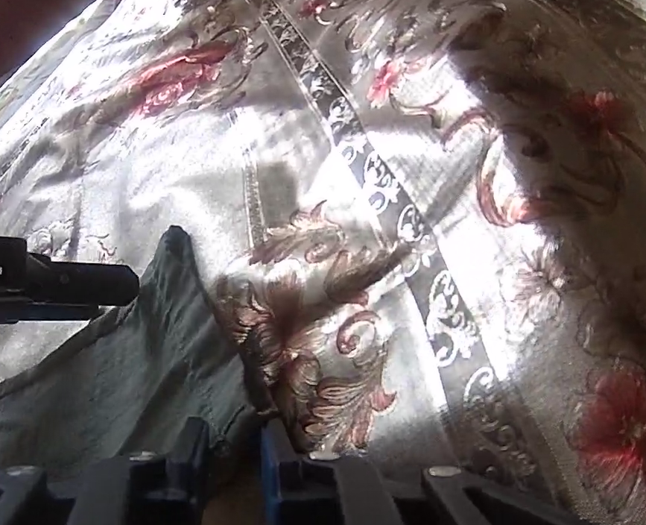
Prompt: Which has the lower depth value, the surface at (249,256) or the surface at (351,362)? Tell me briefly.
Response: I'd say the surface at (351,362).

Prompt: Which has the lower depth value, the surface at (253,169) or the surface at (524,488)? Tell me briefly.
Response: I'd say the surface at (524,488).

Prompt: Which has the lower depth value, the surface at (42,303) or the surface at (486,241)? Tell me briefly.
Response: I'd say the surface at (486,241).

Prompt: Calculate the distance from the surface at (606,70) to the surface at (253,169). Tell me briefly.
Response: That's roughly 16.7 cm.

Prompt: Checking: how far is the surface at (606,70) from my camera right now? Tell me briefly.
Response: Its depth is about 16.0 cm.

Prompt: dist the surface at (486,241) to the surface at (42,303)? Tell me briefly.
Response: Close to 17.9 cm.

Prompt: How far from the surface at (524,488) is the surface at (351,362)? Tell me briefly.
Response: It's about 6.7 cm.

